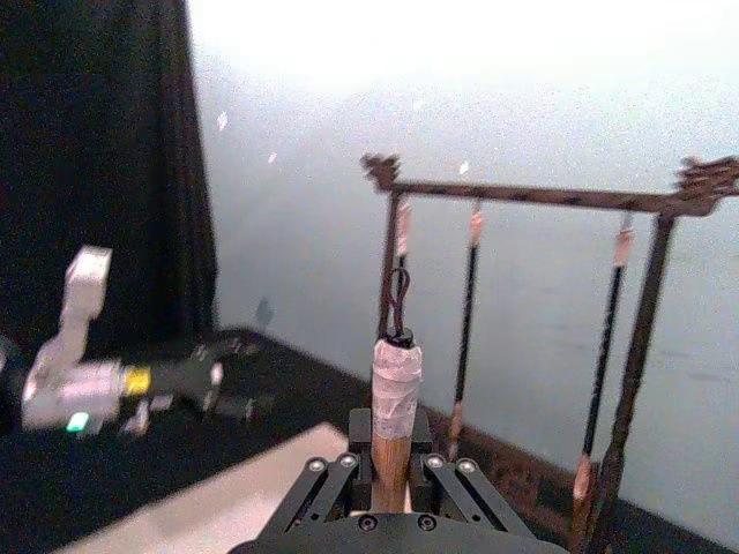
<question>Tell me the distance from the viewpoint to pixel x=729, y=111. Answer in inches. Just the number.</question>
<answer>15.8</answer>
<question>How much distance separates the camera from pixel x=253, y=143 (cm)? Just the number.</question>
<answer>91.6</answer>
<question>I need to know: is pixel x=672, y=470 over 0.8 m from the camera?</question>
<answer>No</answer>
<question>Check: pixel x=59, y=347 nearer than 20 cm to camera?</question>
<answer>No</answer>
